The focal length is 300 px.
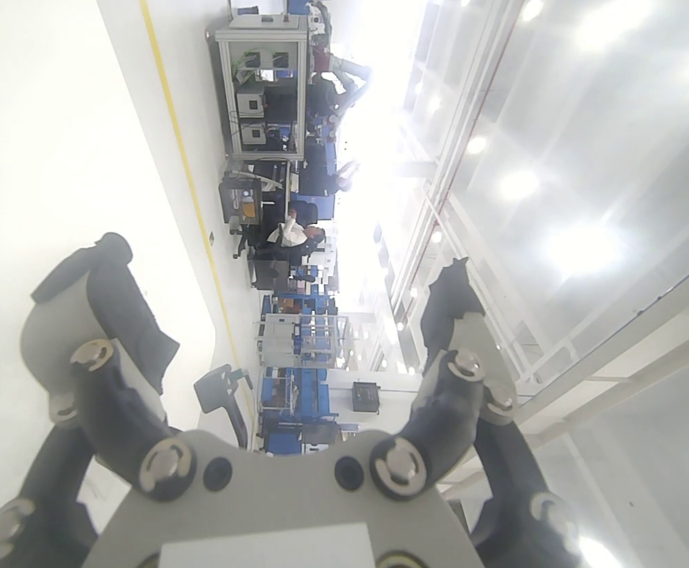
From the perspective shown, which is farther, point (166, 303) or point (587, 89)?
point (587, 89)

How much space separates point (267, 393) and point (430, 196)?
5831 mm

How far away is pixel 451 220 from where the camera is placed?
286.91 inches

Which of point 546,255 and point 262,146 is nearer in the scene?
point 262,146

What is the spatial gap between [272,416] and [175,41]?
21.843ft

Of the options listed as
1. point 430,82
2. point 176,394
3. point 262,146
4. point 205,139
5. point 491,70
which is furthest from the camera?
point 430,82

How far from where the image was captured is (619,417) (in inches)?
195.75

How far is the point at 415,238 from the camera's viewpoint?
315.04 inches

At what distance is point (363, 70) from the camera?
10.537 feet

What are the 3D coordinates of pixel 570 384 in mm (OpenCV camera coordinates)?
(2936, 1284, 4864)

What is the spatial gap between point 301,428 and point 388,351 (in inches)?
113.11

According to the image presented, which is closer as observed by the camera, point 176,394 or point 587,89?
point 176,394

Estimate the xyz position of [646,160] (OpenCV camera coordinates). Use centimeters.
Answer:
(340.5, -147.3, 409.1)

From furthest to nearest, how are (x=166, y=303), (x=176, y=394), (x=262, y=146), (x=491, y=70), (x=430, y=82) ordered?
(x=430, y=82)
(x=491, y=70)
(x=262, y=146)
(x=176, y=394)
(x=166, y=303)

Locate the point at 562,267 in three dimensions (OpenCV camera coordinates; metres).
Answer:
(3.129, -0.301, 5.169)

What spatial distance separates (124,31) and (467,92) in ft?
21.602

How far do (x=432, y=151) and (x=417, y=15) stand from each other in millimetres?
2883

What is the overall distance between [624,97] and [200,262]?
5.373 meters

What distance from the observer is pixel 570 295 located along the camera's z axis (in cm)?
509.5

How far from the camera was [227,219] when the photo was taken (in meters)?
3.285

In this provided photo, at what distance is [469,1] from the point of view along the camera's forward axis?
6014 millimetres

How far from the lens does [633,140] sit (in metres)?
4.176

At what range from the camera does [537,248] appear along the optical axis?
547.5 cm
